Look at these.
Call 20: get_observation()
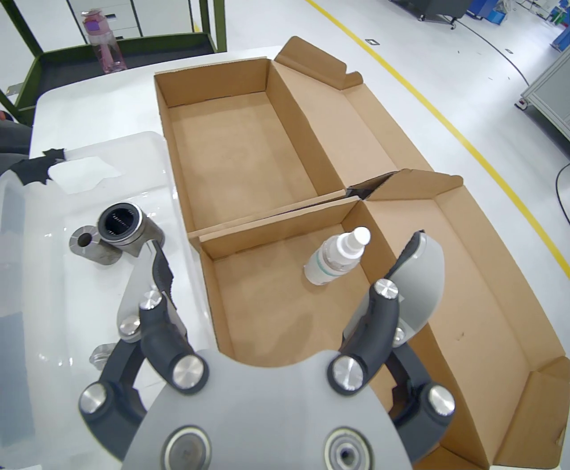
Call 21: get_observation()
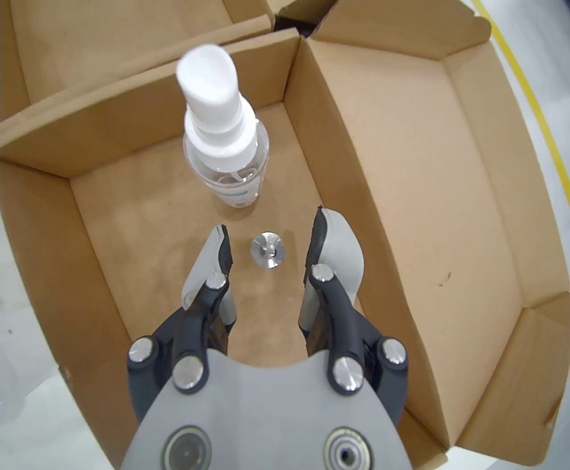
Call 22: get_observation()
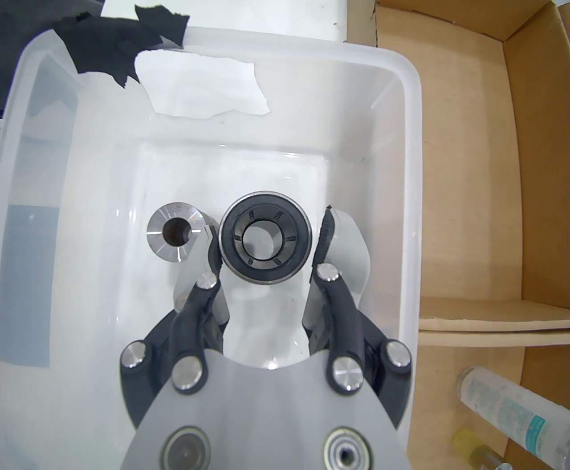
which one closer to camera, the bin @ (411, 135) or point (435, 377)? bin @ (411, 135)
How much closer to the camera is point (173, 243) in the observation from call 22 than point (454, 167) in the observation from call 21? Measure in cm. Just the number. 5.5
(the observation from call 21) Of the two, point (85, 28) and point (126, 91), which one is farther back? point (85, 28)
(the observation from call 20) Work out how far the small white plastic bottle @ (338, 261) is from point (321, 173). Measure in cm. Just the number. 17.2
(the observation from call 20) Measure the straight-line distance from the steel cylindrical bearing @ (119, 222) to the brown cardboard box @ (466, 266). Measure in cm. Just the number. 50.8
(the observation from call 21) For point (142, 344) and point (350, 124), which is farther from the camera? point (350, 124)
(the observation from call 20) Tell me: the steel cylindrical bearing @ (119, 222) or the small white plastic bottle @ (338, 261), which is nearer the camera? small white plastic bottle
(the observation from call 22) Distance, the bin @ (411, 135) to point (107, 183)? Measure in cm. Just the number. 21.6
